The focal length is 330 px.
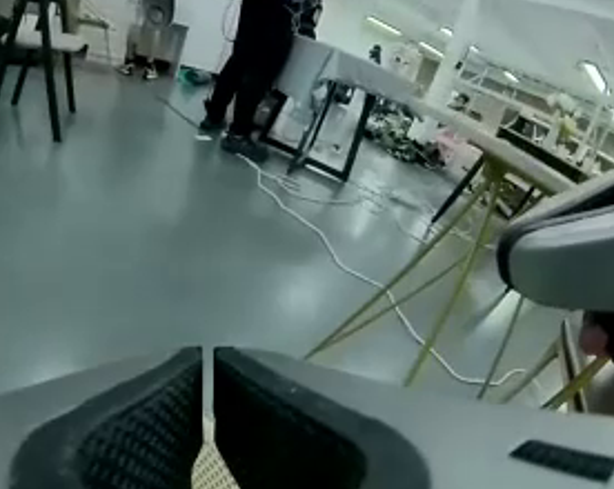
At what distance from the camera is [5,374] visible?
0.505 metres

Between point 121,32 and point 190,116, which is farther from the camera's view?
point 121,32

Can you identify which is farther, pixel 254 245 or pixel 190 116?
pixel 190 116

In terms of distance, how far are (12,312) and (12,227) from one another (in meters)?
0.342

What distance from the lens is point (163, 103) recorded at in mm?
2437

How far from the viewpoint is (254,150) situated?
2113mm

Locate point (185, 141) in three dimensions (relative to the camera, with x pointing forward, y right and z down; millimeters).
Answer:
(1935, -742, -645)

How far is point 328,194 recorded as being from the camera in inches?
83.65

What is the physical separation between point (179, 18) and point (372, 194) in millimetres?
3117

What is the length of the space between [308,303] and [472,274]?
4.287 ft

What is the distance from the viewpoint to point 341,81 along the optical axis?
67.75 inches

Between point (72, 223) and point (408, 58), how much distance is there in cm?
215.2

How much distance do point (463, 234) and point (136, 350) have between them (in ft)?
8.183

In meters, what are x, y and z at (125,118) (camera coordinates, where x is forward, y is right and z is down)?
(1.835, -1.142, -0.801)

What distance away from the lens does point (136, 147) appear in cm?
156.8

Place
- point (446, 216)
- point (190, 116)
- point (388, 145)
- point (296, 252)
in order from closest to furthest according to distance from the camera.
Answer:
point (296, 252) → point (190, 116) → point (446, 216) → point (388, 145)

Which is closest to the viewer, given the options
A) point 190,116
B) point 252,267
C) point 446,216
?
point 252,267

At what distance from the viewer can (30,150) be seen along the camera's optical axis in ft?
3.630

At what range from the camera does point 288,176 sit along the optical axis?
2083 mm

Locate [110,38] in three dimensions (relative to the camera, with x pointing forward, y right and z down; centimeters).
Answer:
(285.0, -210.5, -229.7)

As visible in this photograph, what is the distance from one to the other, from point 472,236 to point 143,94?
296.3cm

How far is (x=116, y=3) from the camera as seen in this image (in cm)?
270.9

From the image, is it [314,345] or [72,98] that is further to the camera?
[72,98]
